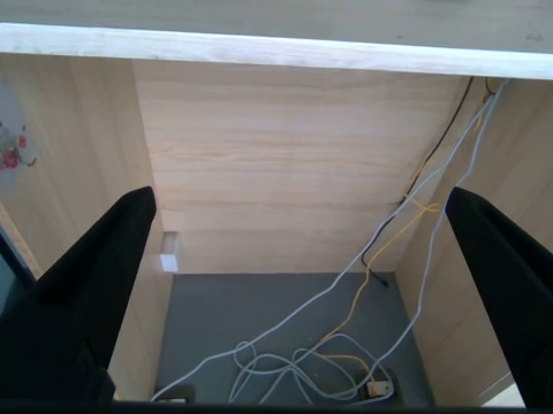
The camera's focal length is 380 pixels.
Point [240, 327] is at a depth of 110 centimeters.
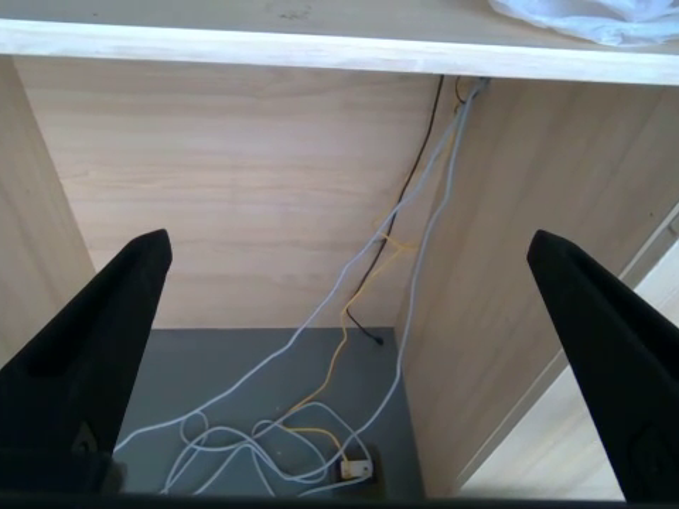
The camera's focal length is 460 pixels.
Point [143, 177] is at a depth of 88 centimeters.
